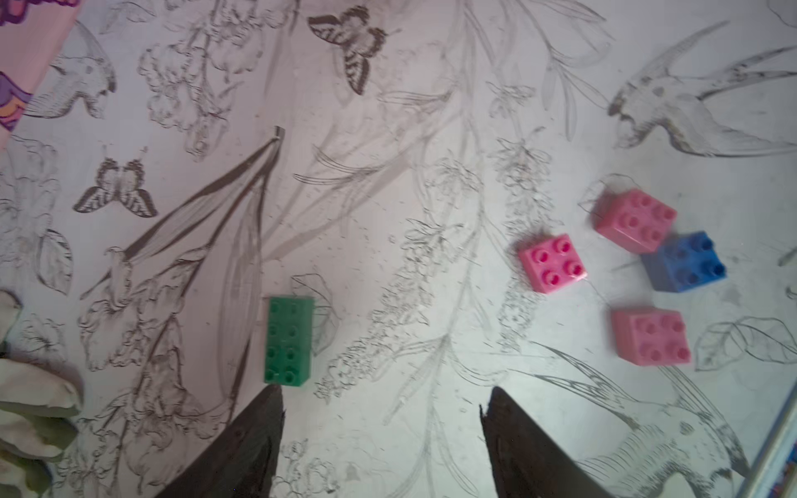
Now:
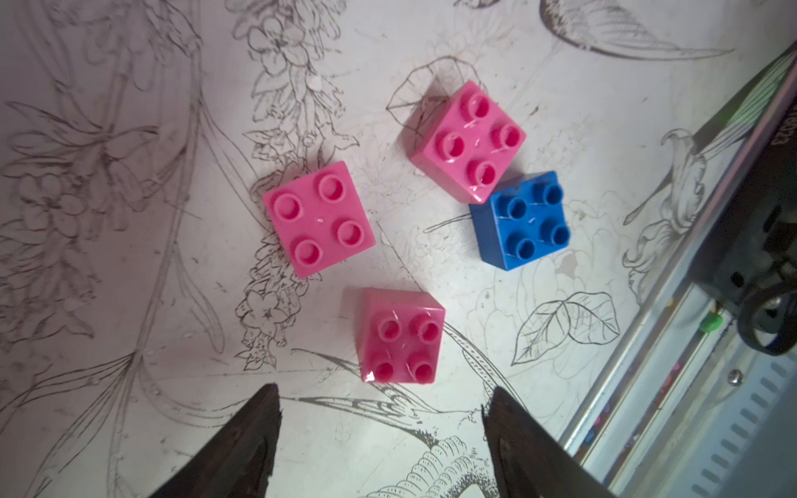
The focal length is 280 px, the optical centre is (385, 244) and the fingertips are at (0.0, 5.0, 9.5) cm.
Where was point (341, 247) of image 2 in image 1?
[569, 276]
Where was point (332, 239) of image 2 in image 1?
[564, 272]
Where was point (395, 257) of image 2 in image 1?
[591, 287]
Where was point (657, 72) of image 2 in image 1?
[776, 161]
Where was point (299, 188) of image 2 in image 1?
[546, 246]
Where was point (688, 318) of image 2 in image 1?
out of view
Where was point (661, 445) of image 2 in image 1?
out of view
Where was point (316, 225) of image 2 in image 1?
[556, 265]
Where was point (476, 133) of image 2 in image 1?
[644, 213]
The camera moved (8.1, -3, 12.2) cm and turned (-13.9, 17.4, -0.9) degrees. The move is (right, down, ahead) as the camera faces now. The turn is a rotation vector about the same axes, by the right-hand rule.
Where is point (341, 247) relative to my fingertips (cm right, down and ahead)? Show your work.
In image 1: (569, 276)
Lens distortion: small
Without the rotation = (569, 276) rotated by (13.9, -17.4, 0.9) degrees = (465, 209)
Shift in x = 465 - 341 = 124 px
Pixels from centre = 465 - 385 = 80 px
Depth = (focal length * move right - pixels from centre * move ahead) / shift = (280 * 8.1 - 80 * 12.2) / 124 = (2268 - 976) / 124 = 1292 / 124 = 10.4 cm
Right of the camera = (x - centre x) * depth / focal length = (341 - 385) * 10.4 / 280 = -1.6 cm
Down from the camera = (y - centre y) * depth / focal length = (247 - 244) * 10.4 / 280 = 0.1 cm
Offset = (right, down, depth) - fingertips = (-1.6, 0.1, 10.4) - (0.0, 5.0, 9.5) = (-1.6, -4.9, 0.9) cm
Between the fingers? no
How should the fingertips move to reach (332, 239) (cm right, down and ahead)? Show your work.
In image 1: (564, 272)
Lens distortion: small
Without the rotation = (564, 272) rotated by (13.9, -17.4, 0.9) degrees = (461, 206)
Shift in x = 461 - 332 = 129 px
Pixels from centre = 461 - 385 = 76 px
Depth = (focal length * move right - pixels from centre * move ahead) / shift = (280 * 8.1 - 76 * 12.2) / 129 = (2268 - 927.2) / 129 = 1340.8 / 129 = 10.4 cm
Right of the camera = (x - centre x) * depth / focal length = (332 - 385) * 10.4 / 280 = -2.0 cm
Down from the camera = (y - centre y) * depth / focal length = (239 - 244) * 10.4 / 280 = -0.2 cm
Offset = (right, down, depth) - fingertips = (-2.0, -0.2, 10.4) - (0.0, 5.0, 9.5) = (-2.0, -5.2, 0.9) cm
Between the fingers? no
